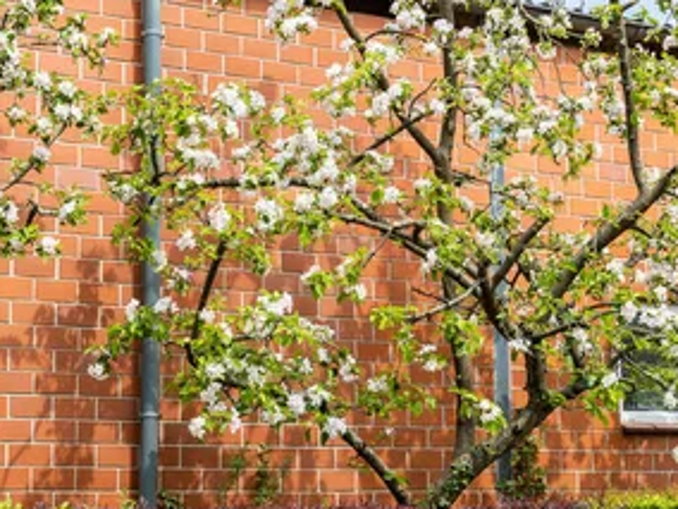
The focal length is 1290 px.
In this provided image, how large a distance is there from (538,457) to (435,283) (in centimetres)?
140

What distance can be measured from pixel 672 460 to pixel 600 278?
8.21 ft

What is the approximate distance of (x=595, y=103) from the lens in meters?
8.44

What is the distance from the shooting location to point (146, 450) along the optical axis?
7465 mm

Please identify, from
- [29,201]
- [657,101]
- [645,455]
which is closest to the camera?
[29,201]

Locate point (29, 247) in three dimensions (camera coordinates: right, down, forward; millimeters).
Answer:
(-1751, -43, 7212)

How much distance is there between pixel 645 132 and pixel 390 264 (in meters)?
2.52

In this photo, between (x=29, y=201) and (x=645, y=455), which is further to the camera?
(x=645, y=455)

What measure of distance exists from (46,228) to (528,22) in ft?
12.0

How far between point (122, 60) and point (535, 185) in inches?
107

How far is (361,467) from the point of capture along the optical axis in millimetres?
8276

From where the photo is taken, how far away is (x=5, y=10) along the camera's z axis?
6.97 m

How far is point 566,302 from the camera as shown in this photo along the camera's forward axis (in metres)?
7.80

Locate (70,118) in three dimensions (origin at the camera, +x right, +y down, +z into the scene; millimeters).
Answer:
(-1400, -714, 6676)

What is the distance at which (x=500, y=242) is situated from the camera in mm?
7475

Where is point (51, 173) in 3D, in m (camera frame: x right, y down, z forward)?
(-1.69, -0.48, 7.50)

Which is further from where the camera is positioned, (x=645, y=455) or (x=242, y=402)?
(x=645, y=455)

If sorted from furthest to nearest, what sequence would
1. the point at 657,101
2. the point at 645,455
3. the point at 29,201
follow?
the point at 645,455 → the point at 657,101 → the point at 29,201

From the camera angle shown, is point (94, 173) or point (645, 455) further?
point (645, 455)

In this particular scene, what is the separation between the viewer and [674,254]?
819cm

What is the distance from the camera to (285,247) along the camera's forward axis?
8270 millimetres

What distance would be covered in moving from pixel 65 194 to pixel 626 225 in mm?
3146

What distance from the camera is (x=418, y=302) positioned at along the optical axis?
8.78 metres
